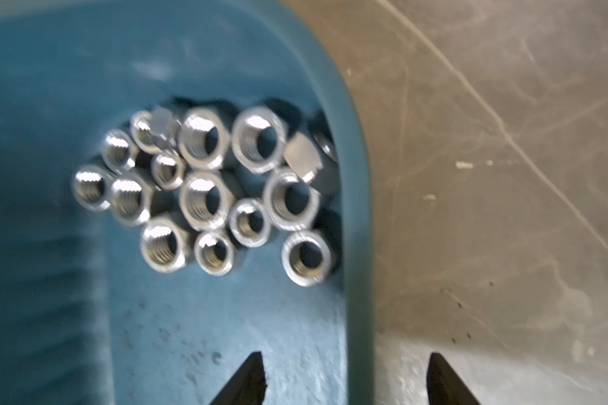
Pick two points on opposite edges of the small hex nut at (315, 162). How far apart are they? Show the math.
Physical span ~ 1.4 cm
Opposite edges: (300, 178), (326, 152)
Apparent span = sqrt((326 - 300)**2 + (178 - 152)**2) = 37 px
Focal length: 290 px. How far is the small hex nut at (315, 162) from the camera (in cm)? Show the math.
Distance = focal length * physical span / apparent span = 290 * 1.4 / 37 = 11.0 cm
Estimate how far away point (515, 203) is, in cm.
11.2
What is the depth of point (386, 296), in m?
0.12
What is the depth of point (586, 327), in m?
0.11
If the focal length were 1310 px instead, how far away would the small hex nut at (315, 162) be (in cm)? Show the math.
Distance = focal length * physical span / apparent span = 1310 * 1.4 / 37 = 49.6 cm
